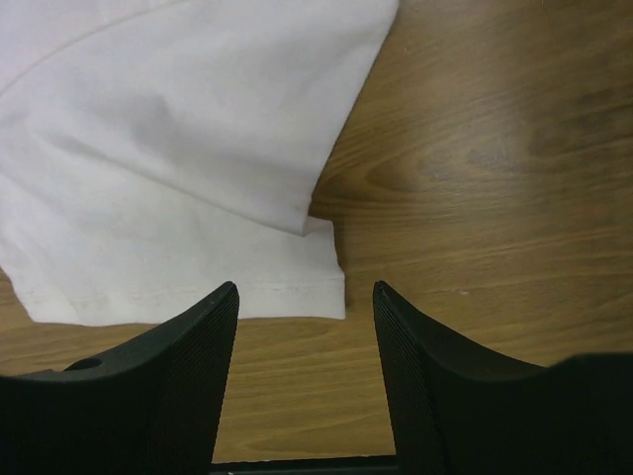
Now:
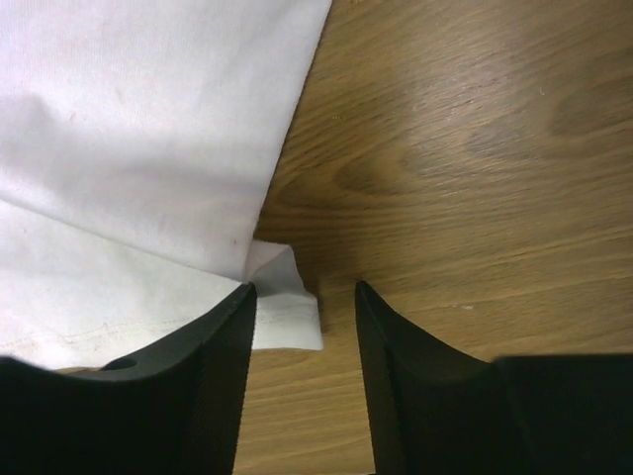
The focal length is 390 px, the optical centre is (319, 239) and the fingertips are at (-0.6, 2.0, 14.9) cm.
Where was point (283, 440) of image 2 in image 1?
[296, 413]
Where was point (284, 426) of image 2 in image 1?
[299, 398]
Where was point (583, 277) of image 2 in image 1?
[556, 272]
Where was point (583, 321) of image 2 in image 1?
[558, 312]
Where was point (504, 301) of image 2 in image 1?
[494, 289]
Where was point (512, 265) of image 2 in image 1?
[500, 258]
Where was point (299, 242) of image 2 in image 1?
[335, 226]
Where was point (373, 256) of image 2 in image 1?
[391, 242]
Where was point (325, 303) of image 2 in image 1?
[350, 280]
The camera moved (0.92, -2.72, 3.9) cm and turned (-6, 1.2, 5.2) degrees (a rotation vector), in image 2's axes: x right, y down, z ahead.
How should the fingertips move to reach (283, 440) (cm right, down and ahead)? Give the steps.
Same point in image 1: (296, 413)
Lens distortion: small
With the camera's turn undone = (296, 413) rotated by (6, -1.2, -5.2) degrees = (302, 368)
Parallax in y = 368 - 440 = -72 px
Pixels from centre = 368 - 239 = 129 px
Depth = (focal length · move down - pixels from centre · move ahead) / parallax = (390 · (-2.72) - 129 · 3.9) / (-72) = (-1060.8 - 503.1) / (-72) = -1563.9 / (-72) = 21.7 cm
Right of the camera = (x - centre x) · depth / focal length = (283 - 319) · 21.7 / 390 = -2.0 cm
Down from the camera = (y - centre y) · depth / focal length = (440 - 239) · 21.7 / 390 = 11.2 cm
From the fingertips = (right, down, depth) - fingertips = (-2.0, 11.2, 21.7) - (-0.6, 2.0, 14.9) = (-1.4, 9.2, 6.8) cm
Between the fingers? no
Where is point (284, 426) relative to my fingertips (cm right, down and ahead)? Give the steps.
Same point in image 1: (299, 398)
Lens distortion: small
With the camera's turn undone = (299, 398) rotated by (6, -1.2, -5.2) degrees = (304, 354)
Parallax in y = 354 - 426 = -72 px
Pixels from centre = 354 - 239 = 115 px
Depth = (focal length · move down - pixels from centre · move ahead) / parallax = (390 · (-2.72) - 115 · 3.9) / (-72) = (-1060.8 - 448.5) / (-72) = -1509.3 / (-72) = 21.0 cm
Right of the camera = (x - centre x) · depth / focal length = (284 - 319) · 21.0 / 390 = -1.9 cm
Down from the camera = (y - centre y) · depth / focal length = (426 - 239) · 21.0 / 390 = 10.1 cm
From the fingertips = (right, down, depth) - fingertips = (-1.9, 10.1, 21.0) - (-0.6, 2.0, 14.9) = (-1.3, 8.1, 6.1) cm
Between the fingers? no
